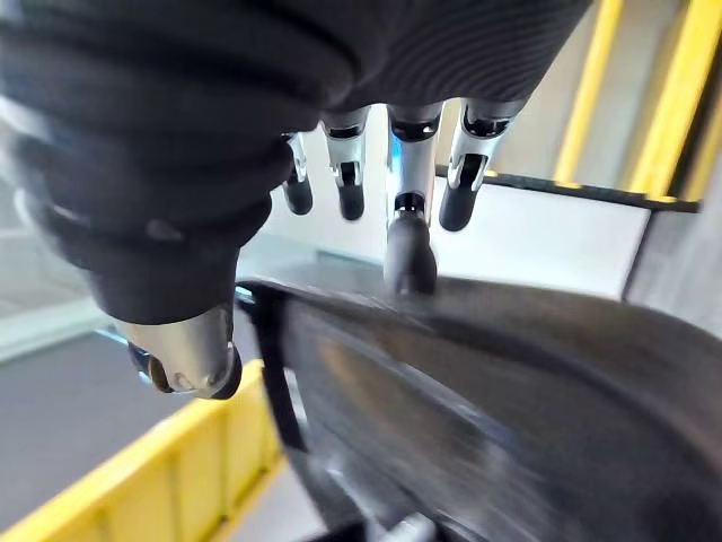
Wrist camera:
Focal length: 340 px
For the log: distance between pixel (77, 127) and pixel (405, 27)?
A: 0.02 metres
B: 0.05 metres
B
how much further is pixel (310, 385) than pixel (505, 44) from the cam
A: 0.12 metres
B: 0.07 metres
B
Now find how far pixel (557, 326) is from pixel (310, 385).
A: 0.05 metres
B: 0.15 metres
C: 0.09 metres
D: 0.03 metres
C
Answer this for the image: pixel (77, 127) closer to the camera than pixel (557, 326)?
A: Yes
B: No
A
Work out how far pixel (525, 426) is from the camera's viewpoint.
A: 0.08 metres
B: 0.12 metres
A
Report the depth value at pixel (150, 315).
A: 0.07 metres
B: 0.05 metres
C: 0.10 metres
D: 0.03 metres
A
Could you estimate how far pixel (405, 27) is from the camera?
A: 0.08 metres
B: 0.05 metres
B
